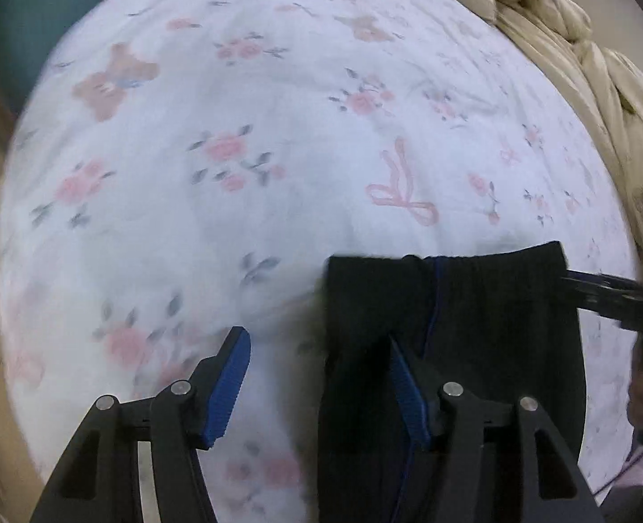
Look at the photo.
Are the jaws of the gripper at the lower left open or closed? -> The jaws of the gripper at the lower left are open.
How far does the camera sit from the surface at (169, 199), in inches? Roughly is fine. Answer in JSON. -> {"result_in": 5}
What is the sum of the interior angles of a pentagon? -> 540 degrees
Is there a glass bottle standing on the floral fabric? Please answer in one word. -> No
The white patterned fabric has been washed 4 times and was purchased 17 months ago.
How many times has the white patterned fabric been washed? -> 4 times
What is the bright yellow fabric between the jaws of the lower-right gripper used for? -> The fabric at that gripper is black rather than bright yellow, and its use is not evident.
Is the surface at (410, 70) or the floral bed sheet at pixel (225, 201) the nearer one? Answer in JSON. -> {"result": "floral bed sheet at pixel (225, 201)"}
